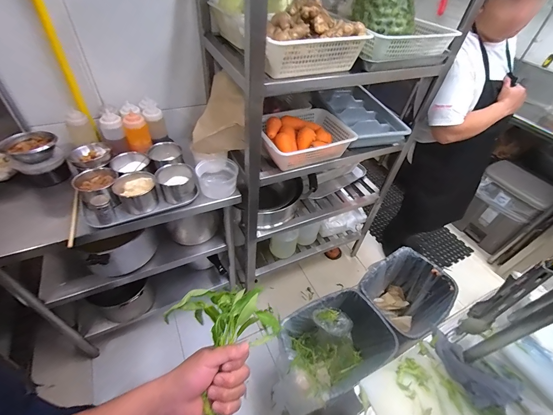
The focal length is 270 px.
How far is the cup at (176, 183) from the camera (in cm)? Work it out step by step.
Edges: (171, 164), (182, 203)
True size ≈ 13.9 cm
Size in the image = √((182 − 171)² + (203 − 164)²) = 41 px
Distance from the camera = focal length × true size ÷ size in the image = 270 × 13.9 ÷ 41 = 91.5 cm
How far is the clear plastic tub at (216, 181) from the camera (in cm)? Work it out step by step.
Edges: (195, 173), (238, 173)
True size ≈ 15.4 cm
Size in the image = 238 − 195 = 43 px
Distance from the camera = focal length × true size ÷ size in the image = 270 × 15.4 ÷ 43 = 96.7 cm
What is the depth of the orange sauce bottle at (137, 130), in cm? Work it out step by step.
Edges: (132, 112), (142, 153)
True size ≈ 14.7 cm
Size in the image = √((142 − 132)² + (153 − 112)²) = 42 px
Distance from the camera = focal length × true size ÷ size in the image = 270 × 14.7 ÷ 42 = 94.5 cm
